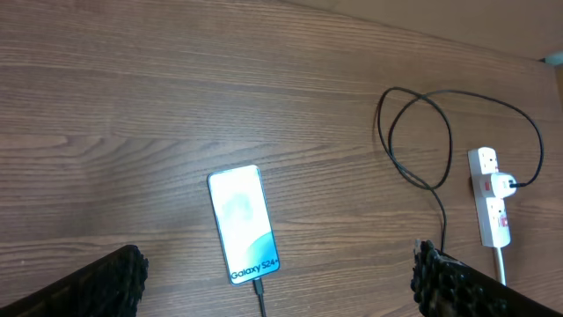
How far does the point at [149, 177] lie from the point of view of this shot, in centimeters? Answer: Roughly 38.0cm.
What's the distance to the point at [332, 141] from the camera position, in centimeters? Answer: Roughly 49.6cm.
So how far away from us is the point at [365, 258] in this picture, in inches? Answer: Roughly 19.1in.
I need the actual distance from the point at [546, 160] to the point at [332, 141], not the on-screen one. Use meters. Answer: Roughly 0.643m.
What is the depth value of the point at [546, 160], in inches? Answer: Roughly 28.8in.
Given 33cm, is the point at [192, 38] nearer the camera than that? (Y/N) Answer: N.
